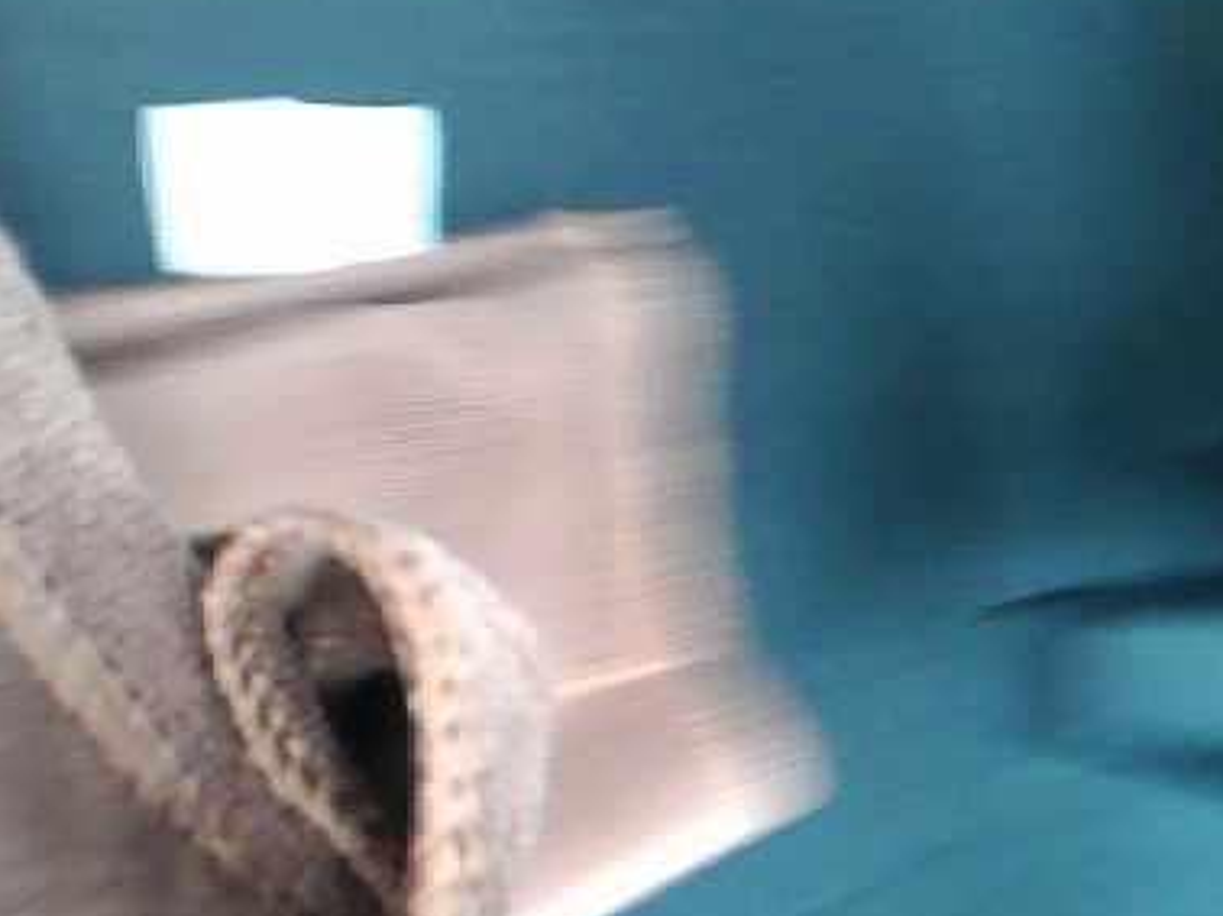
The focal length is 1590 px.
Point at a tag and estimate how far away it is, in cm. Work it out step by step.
Location: (296, 182)
Endpoints: (288, 100), (297, 274)
Apparent size = √((297 − 288)² + (274 − 100)²) = 174 px
Real size ≈ 2.6 cm
Depth = focal length × real size / apparent size = 1590 × 2.6 / 174 = 23.8 cm
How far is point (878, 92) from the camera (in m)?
0.312
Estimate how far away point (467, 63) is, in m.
0.264
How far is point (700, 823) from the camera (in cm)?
29.5
